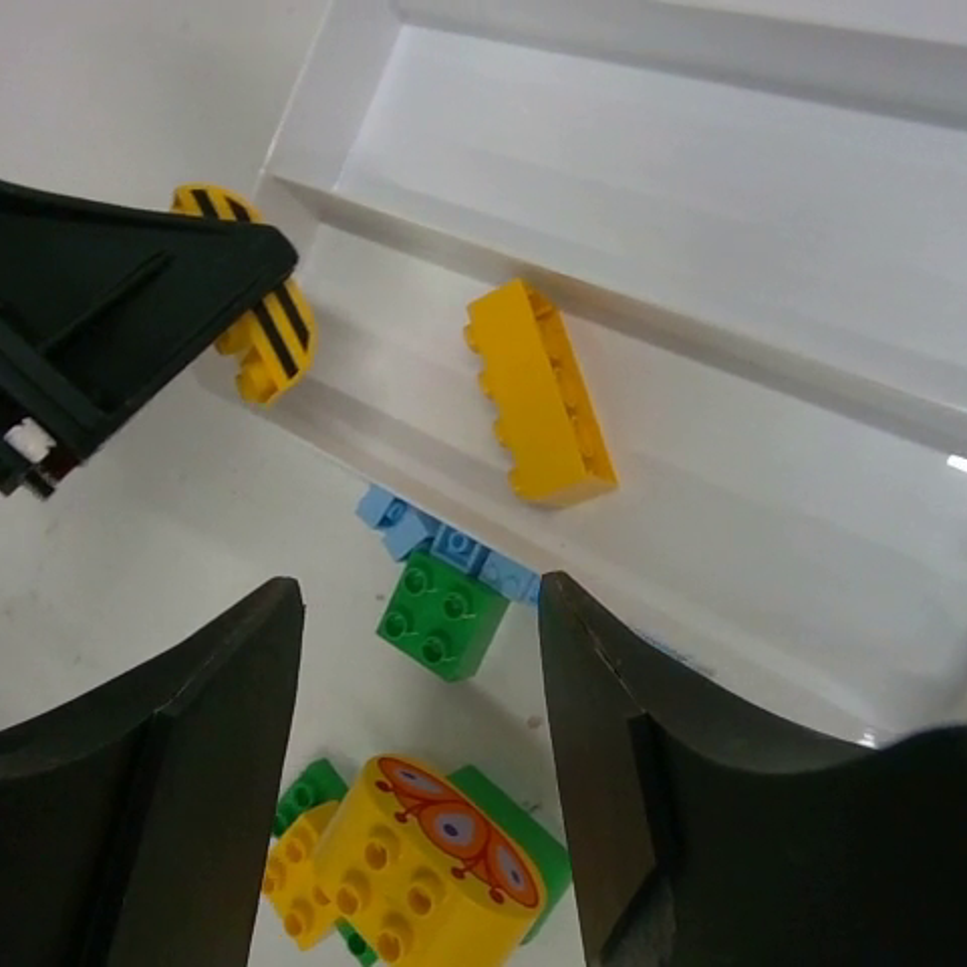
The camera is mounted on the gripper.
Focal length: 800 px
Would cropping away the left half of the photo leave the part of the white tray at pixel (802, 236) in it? yes
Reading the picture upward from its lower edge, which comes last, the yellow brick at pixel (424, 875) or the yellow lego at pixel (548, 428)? the yellow lego
